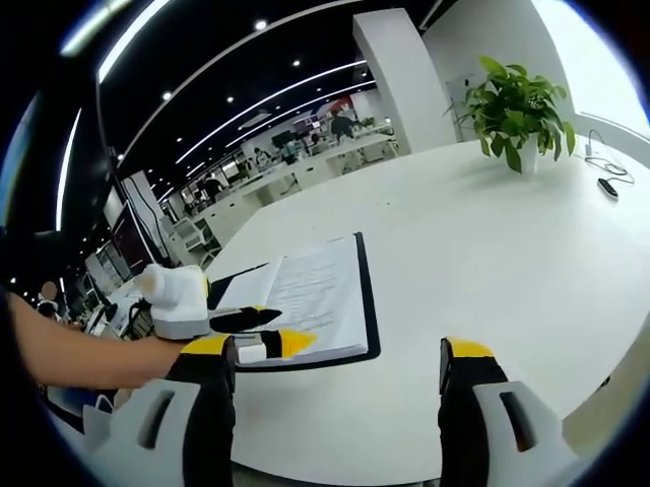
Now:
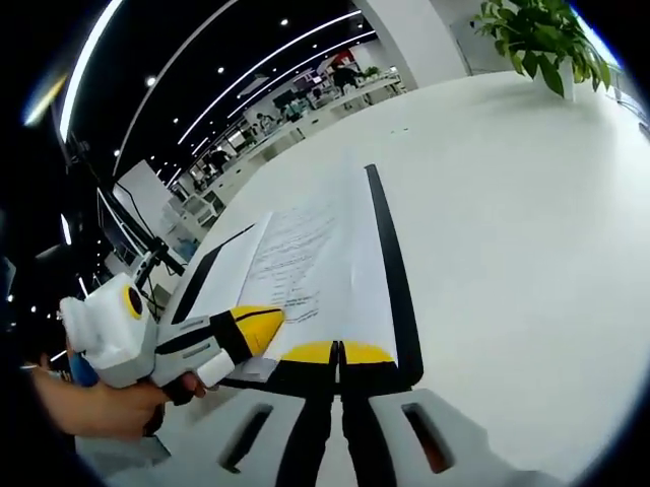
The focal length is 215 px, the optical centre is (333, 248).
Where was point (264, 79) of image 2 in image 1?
[266, 115]
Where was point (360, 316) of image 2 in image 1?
[349, 323]
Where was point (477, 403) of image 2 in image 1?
[409, 365]
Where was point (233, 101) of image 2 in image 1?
[234, 132]
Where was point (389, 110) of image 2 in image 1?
[379, 176]
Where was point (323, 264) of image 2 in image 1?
[326, 297]
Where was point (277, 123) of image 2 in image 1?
[272, 161]
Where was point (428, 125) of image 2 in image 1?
[405, 201]
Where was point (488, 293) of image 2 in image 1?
[417, 315]
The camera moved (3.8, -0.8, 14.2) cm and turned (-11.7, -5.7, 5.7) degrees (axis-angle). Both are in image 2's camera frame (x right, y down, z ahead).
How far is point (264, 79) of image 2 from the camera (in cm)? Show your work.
In image 1: (266, 115)
Lens distortion: too large to triangulate
Estimated depth ≈ 442.5 cm
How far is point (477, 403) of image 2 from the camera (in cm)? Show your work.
In image 1: (409, 365)
Lens distortion: too large to triangulate
Estimated depth ≈ 7.5 cm
